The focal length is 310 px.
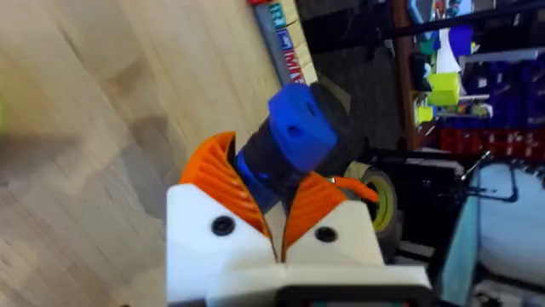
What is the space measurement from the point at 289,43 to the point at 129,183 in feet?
0.88

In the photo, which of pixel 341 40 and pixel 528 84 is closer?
pixel 341 40

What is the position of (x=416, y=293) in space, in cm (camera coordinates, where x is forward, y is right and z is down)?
(9.6, 4.3, 4.5)

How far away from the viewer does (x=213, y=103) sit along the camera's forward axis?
352mm

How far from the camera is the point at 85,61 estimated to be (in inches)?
9.93

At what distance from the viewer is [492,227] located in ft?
7.12

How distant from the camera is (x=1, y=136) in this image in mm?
212

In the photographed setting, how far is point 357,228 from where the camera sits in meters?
0.13

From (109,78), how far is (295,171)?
20.1 centimetres

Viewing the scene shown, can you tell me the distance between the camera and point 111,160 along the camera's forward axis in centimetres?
26.8

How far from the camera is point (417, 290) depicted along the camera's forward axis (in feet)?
0.32

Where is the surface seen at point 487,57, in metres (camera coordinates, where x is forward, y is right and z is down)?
(1.804, 1.226, -0.531)

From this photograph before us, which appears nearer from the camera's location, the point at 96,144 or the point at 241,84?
the point at 96,144

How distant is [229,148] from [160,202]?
0.17 metres

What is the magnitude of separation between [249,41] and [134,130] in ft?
0.62

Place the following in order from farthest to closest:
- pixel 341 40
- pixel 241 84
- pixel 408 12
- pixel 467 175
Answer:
pixel 467 175
pixel 341 40
pixel 408 12
pixel 241 84

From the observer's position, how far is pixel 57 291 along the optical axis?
0.787 ft

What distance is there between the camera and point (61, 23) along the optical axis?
240 millimetres

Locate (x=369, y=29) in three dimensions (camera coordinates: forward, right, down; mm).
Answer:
(1301, 388, -499)

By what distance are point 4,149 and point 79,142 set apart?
0.05m

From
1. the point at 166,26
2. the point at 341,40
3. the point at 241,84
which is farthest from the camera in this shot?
the point at 341,40

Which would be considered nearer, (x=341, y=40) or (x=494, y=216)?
(x=341, y=40)

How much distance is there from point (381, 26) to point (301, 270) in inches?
52.85
